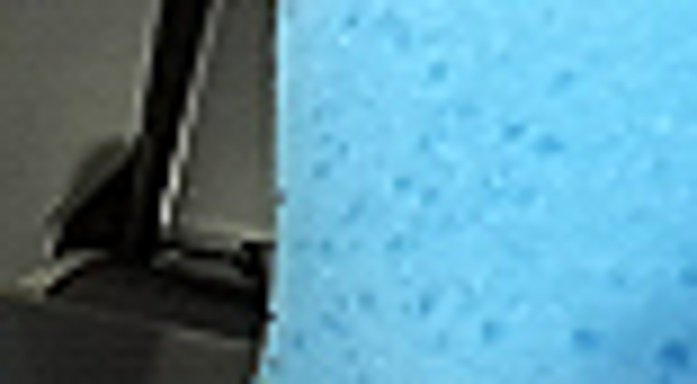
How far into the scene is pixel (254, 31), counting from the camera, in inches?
Roughly 17.5 in
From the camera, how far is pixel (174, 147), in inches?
Roughly 18.3 in
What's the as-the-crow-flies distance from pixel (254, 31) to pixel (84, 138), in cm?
Roughly 11.1 cm
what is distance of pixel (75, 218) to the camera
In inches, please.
Roughly 16.6 in
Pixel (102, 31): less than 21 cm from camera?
No
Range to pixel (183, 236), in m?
Roughly 0.466 m
